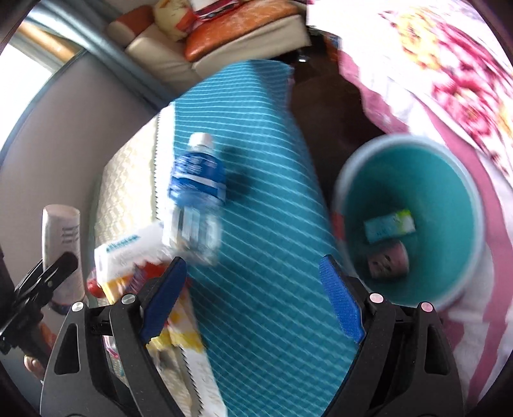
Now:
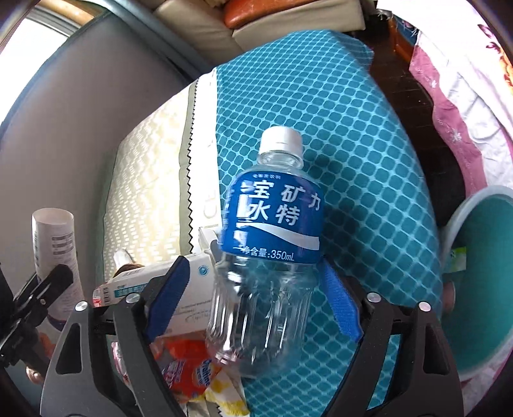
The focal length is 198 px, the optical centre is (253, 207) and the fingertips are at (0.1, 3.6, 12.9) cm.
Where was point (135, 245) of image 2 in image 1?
[121, 235]
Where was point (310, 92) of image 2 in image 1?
[234, 111]
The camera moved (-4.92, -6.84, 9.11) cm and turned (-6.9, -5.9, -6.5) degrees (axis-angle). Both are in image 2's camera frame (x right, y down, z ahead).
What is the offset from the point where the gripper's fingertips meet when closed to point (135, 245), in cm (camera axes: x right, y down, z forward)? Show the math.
Match in image 1: (121, 235)
Lens distortion: large, but it mostly cancels out here
With the camera's turn undone = (121, 235) rotated by (6.9, 5.9, 6.5) degrees = (148, 197)
Shift in y = 197 − 245 = -48 px
Pixels from centre = 197 − 207 = -10 px
Depth = (focal length × move down − pixels from centre × move ahead) / shift = (198 × (-6.84) − (-10) × 9.11) / (-48) = (-1354.32 − (-91.1)) / (-48) = -1263.22 / (-48) = 26.3 cm
Right of the camera ≈ -18.3 cm
Down from the camera ≈ 6.0 cm
From the fingertips = (right, down, depth) − fingertips = (-18.3, 6.0, 26.3) − (0.1, 3.6, 12.9) = (-18.4, 2.4, 13.4) cm
Is that point where the fingertips would close? no
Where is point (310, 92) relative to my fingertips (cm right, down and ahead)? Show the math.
Match in image 1: (234, 111)
Lens distortion: too large to triangulate
Estimated depth ≈ 17.3 cm
Right of the camera ≈ 5.9 cm
Down from the camera ≈ -11.8 cm
From the fingertips = (right, down, depth) − fingertips = (5.9, -11.8, 17.3) − (0.1, 3.6, 12.9) = (5.8, -15.4, 4.4) cm
Is that point where the fingertips would close? no
